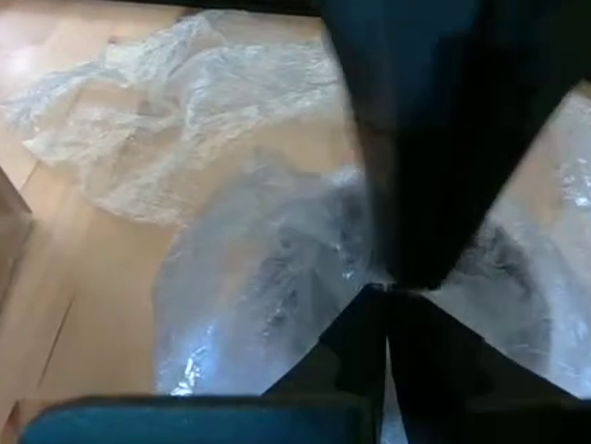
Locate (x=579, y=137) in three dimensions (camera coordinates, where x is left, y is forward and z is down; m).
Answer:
(-0.188, 0.273, -0.056)

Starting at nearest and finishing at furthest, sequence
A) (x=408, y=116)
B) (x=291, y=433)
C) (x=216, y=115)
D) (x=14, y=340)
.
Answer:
1. (x=291, y=433)
2. (x=408, y=116)
3. (x=14, y=340)
4. (x=216, y=115)

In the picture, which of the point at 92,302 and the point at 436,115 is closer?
the point at 436,115

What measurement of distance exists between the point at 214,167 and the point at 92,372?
12.7 centimetres

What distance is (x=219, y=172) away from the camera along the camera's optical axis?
0.27m

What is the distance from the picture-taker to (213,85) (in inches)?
12.42

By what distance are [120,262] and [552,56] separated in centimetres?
20.9

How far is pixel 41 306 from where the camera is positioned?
21.4cm

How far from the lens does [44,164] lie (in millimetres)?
268

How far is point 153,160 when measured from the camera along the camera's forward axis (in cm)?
27.2

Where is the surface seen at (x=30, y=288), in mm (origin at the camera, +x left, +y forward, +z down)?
(122, 219, 31)

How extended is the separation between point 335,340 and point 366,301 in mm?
20

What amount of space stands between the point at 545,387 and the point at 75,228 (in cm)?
23.7

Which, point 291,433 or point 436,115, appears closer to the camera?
point 291,433

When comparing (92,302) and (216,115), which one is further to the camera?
(216,115)

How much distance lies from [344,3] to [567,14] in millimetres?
39

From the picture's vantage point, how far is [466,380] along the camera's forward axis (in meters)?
0.06

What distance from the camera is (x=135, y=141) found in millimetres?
280

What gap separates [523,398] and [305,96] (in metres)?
0.28

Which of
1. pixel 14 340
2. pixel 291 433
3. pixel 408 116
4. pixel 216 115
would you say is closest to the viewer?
pixel 291 433

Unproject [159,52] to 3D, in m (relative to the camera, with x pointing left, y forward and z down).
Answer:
(0.099, 0.336, -0.124)

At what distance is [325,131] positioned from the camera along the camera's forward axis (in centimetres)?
29.6

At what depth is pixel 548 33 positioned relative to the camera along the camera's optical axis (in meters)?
0.07
